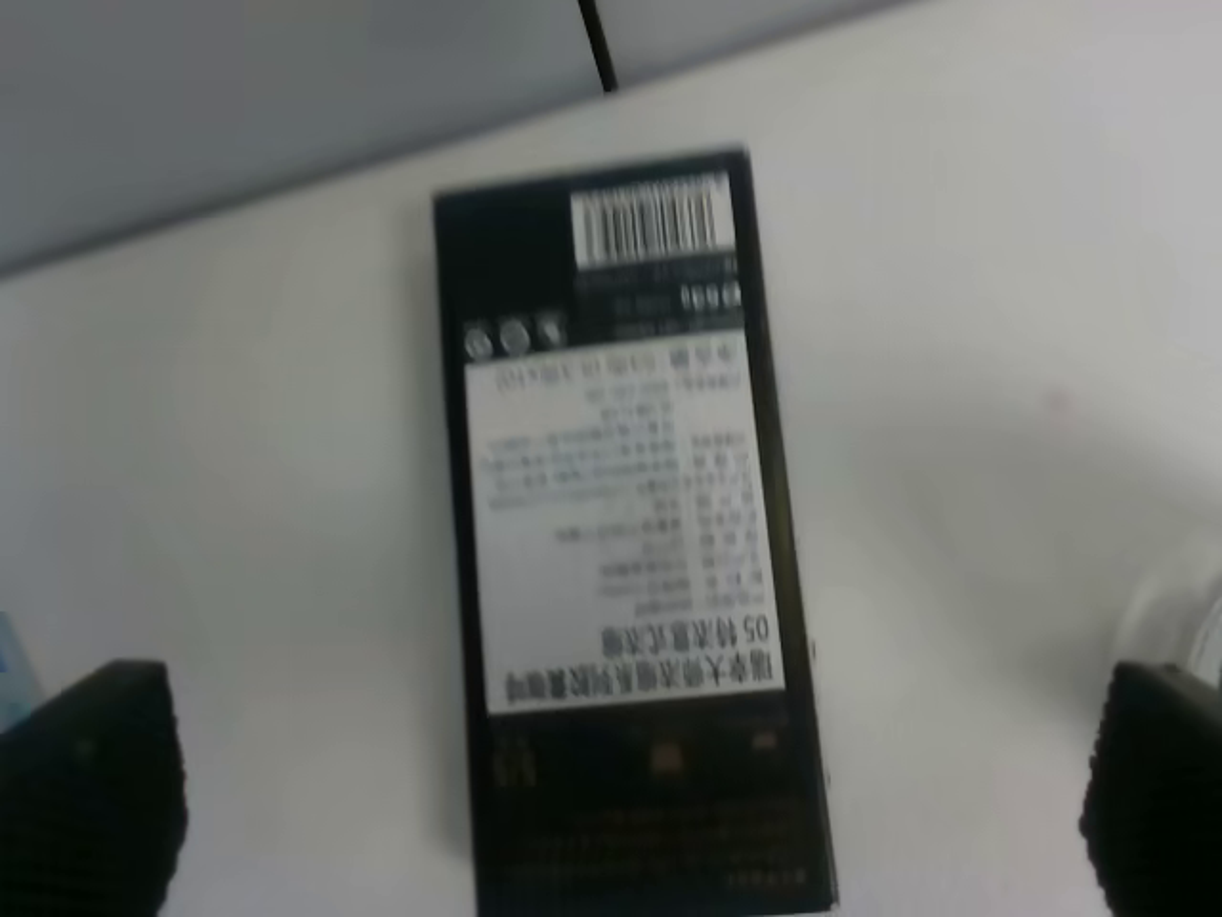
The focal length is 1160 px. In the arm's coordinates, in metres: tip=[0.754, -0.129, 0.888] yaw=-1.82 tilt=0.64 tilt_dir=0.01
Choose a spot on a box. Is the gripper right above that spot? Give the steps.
Box: at (621, 554)
Where the gripper would land: (706, 738)
Offset right in the picture ≈ -0.014 m
Offset up in the picture ≈ 0.032 m
Picture right, in the arm's axes = (cos(yaw), sin(yaw)) = (cos(-1.82), sin(-1.82)) = (-0.247, -0.969)
Picture up, in the arm's axes = (-sin(yaw), cos(yaw)) = (0.969, -0.247)
Move = offset right × picture right + offset up × picture up = -0.014 × (-0.247, -0.969) + 0.032 × (0.969, -0.247) = (0.034, 0.006) m
Target = tip + move = (0.754, -0.129) + (0.034, 0.006) = (0.788, -0.123) m
Distance to move = √(0.034² + 0.006²) = 0.035 m
Lined up (within 0.02 m)? 0.035 ≥ 0.02, so no
